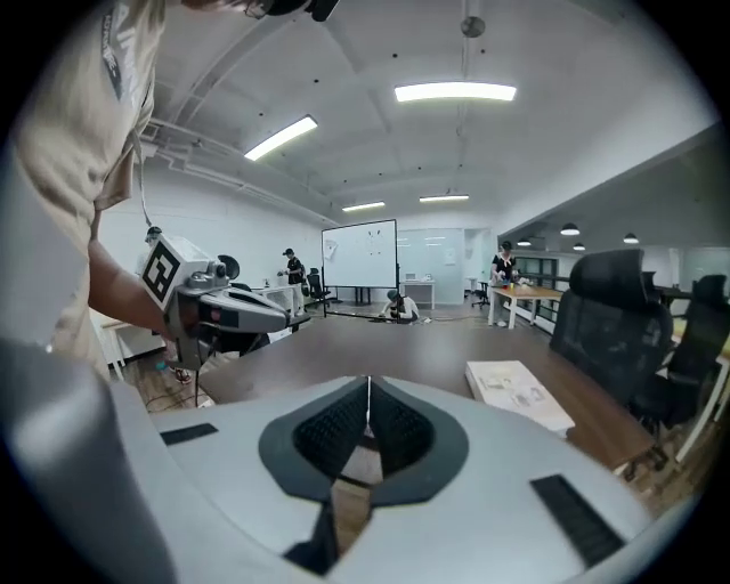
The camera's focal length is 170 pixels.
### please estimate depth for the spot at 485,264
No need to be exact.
4.7 metres

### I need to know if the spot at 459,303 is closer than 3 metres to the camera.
Nope

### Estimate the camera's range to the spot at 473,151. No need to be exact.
2.8 metres

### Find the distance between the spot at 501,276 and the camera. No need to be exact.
2.7 metres

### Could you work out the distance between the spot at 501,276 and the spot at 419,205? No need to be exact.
3.4 metres

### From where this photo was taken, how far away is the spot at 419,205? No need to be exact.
4.9 metres

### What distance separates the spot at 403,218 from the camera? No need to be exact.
5.1 metres

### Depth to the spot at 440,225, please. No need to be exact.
4.8 metres

